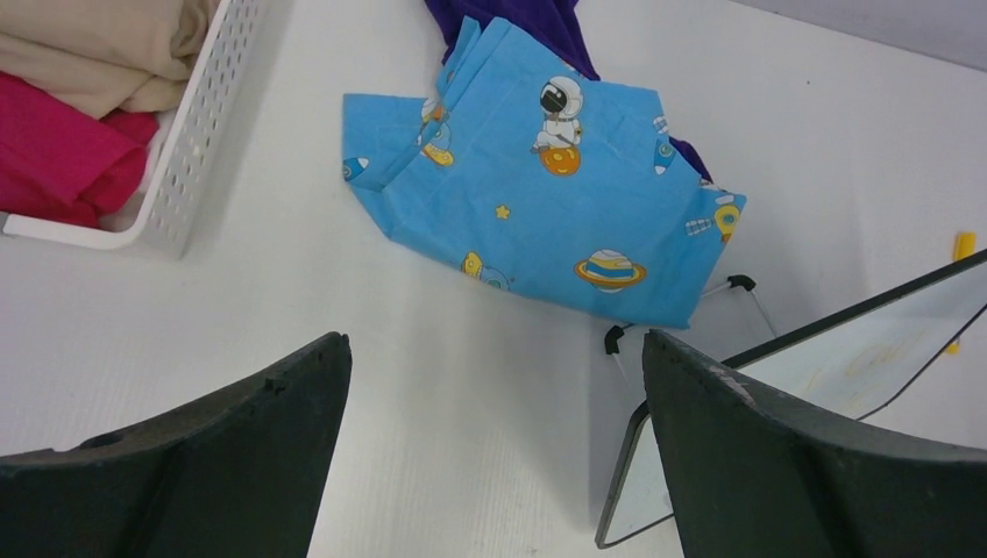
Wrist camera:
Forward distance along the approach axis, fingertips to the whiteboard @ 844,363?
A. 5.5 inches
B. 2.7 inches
B

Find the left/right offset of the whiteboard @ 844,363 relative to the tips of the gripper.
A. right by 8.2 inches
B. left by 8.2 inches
A

